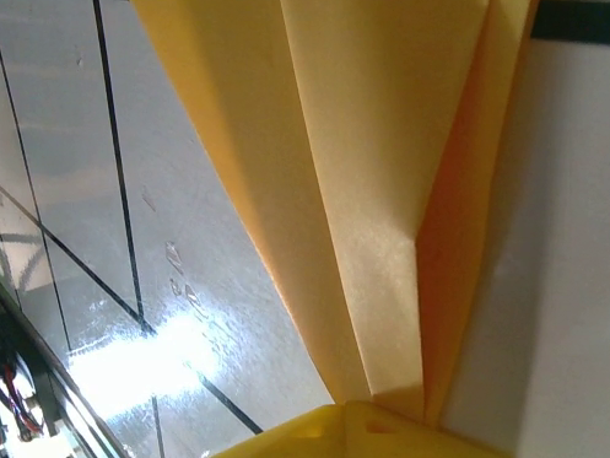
* **depth to the spot at pixel <494, 296> (inches):** 2.5
* **direct distance the spot at pixel <34, 224>–the spot at pixel <41, 42> (inches):** 4.2
* **the spot at pixel <444, 362> distance from viewpoint (inches):** 2.8
* **the spot at pixel <494, 296> / the spot at pixel <436, 362> distance (inches):** 0.6
* **closer: the spot at pixel <41, 42> or the spot at pixel <140, 54>:** spot at pixel <140, 54>
